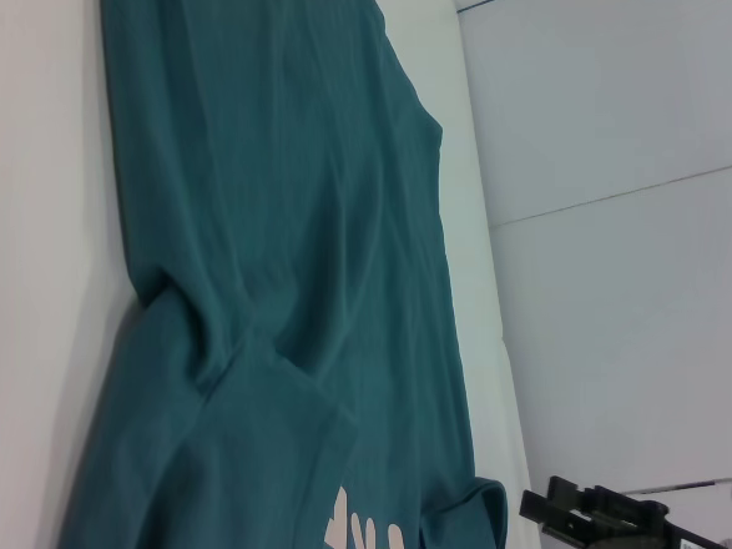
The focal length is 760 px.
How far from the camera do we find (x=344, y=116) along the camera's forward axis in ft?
1.72

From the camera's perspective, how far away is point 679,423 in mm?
914

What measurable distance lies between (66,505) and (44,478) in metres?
0.01

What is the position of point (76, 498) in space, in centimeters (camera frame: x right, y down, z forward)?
(-8.1, 6.2, 21.2)

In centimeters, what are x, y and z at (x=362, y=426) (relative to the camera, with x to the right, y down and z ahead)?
(-0.2, 8.4, 42.3)

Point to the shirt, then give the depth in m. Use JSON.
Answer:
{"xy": [279, 278], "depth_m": 0.361}

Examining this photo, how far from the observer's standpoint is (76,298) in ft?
0.76

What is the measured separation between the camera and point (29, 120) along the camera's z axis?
22.9cm

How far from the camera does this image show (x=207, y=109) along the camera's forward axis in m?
0.30

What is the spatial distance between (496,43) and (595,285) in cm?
43.3

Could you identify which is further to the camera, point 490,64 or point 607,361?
point 490,64

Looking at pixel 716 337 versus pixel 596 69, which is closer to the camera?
pixel 716 337

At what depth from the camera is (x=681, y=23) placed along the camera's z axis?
1.10m

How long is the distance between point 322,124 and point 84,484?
0.31m

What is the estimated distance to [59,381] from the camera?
0.714 ft

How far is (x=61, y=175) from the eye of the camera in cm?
23.8

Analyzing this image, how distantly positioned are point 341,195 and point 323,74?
9.0 centimetres

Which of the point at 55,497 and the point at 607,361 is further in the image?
the point at 607,361
